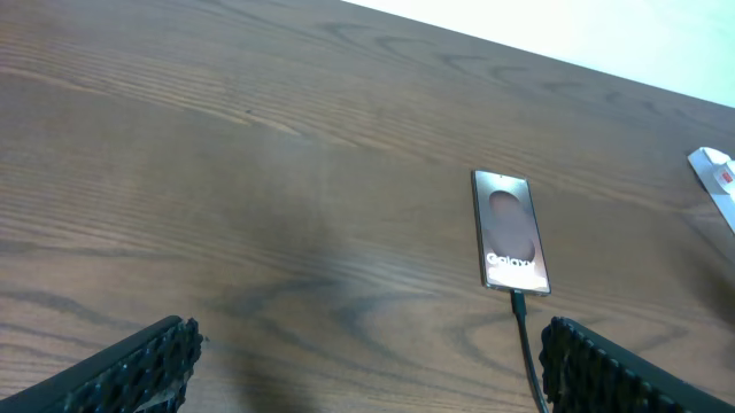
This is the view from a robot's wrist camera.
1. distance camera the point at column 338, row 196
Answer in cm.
41.5
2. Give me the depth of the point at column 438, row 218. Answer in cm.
43.2
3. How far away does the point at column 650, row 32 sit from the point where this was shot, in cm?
67.5
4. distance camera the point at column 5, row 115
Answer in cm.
37.4
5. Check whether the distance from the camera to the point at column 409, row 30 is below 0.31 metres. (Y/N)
N.
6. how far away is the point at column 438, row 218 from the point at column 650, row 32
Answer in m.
0.598
